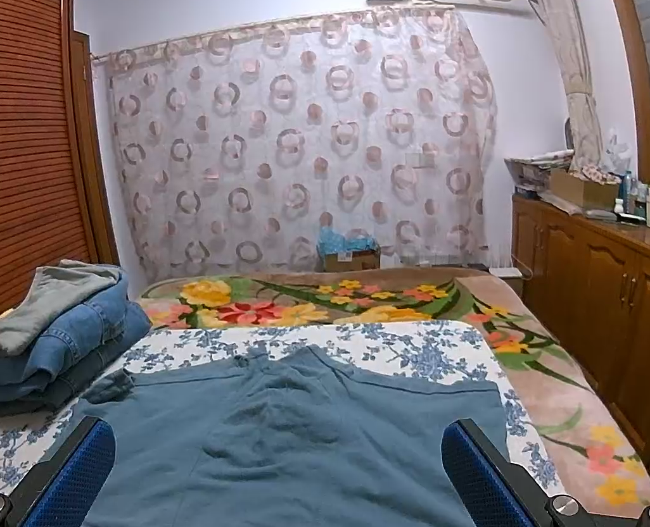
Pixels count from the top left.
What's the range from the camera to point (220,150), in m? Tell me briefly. 2.10 meters from the camera.
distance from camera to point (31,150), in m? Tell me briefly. Somewhere near 0.98 meters.
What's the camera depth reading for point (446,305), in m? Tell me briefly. It's about 1.20 meters away.
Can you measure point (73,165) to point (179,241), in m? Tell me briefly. My estimate is 1.07 meters.
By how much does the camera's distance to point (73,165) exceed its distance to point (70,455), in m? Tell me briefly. Looks like 1.13 meters.
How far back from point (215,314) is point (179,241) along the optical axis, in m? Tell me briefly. I'd say 1.03 meters.
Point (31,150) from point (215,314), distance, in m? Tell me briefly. They're about 0.84 meters apart.
